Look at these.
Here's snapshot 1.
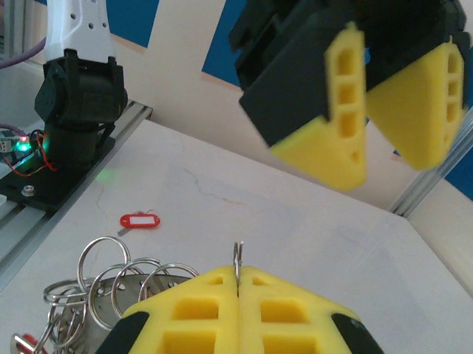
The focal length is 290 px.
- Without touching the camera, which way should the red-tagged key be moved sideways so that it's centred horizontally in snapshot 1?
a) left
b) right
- b) right
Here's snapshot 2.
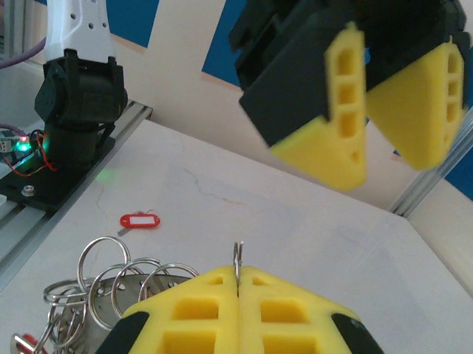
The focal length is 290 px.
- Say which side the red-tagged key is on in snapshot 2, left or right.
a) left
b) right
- a) left
